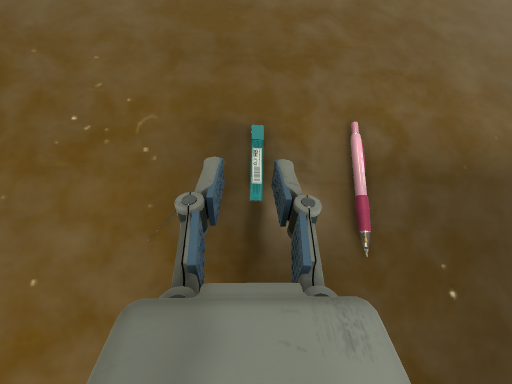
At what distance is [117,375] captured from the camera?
3.9cm

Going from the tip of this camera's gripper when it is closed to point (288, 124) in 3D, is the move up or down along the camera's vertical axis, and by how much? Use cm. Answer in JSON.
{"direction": "up", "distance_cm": 7.1}

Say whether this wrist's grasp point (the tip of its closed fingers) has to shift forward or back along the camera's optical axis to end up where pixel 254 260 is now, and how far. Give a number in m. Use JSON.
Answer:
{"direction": "forward", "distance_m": 0.043}

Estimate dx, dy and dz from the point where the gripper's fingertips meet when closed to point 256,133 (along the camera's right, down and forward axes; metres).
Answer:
(0.006, -0.057, 0.071)

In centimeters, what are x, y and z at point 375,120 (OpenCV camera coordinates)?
(14.3, -8.6, 23.1)

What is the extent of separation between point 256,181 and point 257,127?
62mm

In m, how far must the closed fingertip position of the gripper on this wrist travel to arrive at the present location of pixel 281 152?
0.089

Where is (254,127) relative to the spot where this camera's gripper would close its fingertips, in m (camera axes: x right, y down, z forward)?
(0.003, -0.064, 0.073)

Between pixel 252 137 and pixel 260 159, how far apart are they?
2.7cm

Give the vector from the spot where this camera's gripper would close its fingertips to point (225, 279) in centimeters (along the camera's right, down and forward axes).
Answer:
(-2.2, 8.5, 3.7)

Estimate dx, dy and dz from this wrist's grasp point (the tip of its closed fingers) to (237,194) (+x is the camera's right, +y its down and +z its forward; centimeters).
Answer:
(-1.4, 0.8, 5.9)

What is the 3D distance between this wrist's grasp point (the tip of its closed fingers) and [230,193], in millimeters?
62

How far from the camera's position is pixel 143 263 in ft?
0.564

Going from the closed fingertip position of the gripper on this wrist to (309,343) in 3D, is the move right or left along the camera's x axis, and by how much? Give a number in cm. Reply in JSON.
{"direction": "right", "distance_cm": 1.8}

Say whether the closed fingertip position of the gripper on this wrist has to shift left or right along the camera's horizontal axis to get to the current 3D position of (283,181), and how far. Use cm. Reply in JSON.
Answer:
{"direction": "right", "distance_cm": 2.2}

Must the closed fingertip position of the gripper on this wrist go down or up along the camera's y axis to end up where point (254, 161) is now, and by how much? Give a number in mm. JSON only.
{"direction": "up", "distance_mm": 25}

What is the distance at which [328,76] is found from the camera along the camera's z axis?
0.243 meters

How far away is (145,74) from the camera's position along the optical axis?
0.224 m

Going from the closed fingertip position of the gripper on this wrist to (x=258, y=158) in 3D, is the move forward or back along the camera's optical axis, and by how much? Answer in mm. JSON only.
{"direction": "forward", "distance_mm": 64}
